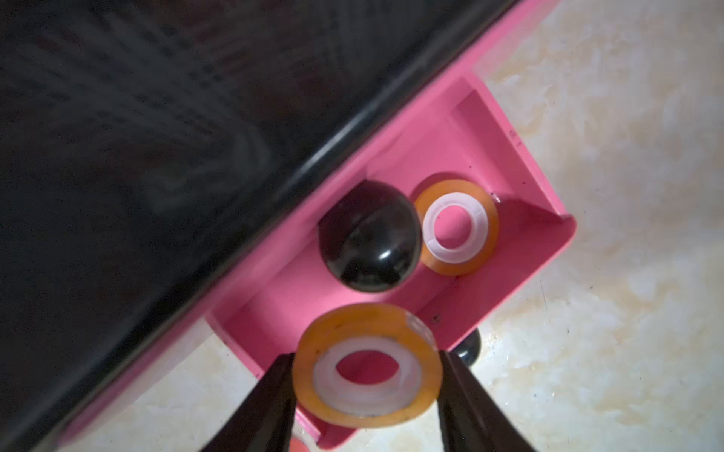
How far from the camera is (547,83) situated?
0.224 meters

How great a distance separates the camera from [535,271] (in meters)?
0.121

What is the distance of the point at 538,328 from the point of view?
23.0 centimetres

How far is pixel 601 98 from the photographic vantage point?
225mm

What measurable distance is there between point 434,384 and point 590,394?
25.6 centimetres

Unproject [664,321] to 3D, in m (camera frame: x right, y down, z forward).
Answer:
(0.275, 0.084, 0.231)

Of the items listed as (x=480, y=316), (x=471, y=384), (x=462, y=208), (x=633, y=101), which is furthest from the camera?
(x=633, y=101)

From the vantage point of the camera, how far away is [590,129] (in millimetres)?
226

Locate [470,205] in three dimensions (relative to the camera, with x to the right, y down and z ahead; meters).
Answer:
(0.063, -0.010, 0.150)

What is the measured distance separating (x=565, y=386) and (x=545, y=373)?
2.2 cm

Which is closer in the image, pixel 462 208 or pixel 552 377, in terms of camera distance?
pixel 462 208

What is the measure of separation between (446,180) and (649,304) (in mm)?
247

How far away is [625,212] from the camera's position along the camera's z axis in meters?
0.228

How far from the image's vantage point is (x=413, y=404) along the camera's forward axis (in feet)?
0.288

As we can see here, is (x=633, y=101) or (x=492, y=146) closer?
(x=492, y=146)

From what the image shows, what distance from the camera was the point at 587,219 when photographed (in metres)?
0.228

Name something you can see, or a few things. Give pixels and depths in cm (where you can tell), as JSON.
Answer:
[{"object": "yellow-orange tape ring", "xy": [364, 318]}, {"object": "black knob", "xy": [368, 238]}, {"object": "pulled-out bottom drawer", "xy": [508, 249], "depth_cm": 14.5}]

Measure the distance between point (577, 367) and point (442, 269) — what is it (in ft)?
0.641
